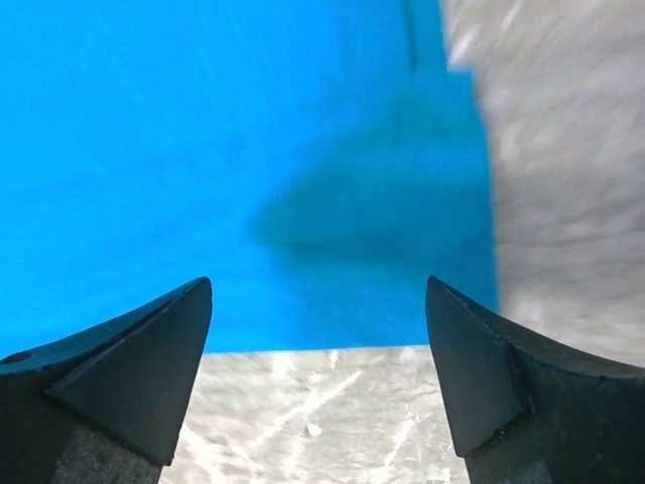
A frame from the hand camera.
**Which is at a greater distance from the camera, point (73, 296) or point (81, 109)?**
Point (73, 296).

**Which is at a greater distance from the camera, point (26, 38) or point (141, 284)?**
Point (141, 284).

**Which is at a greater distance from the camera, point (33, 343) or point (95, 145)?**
Point (33, 343).

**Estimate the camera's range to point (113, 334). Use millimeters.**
Approximately 91 mm.

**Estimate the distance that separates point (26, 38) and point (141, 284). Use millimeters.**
Approximately 119 mm.

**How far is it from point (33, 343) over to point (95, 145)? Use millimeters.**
Approximately 148 mm.

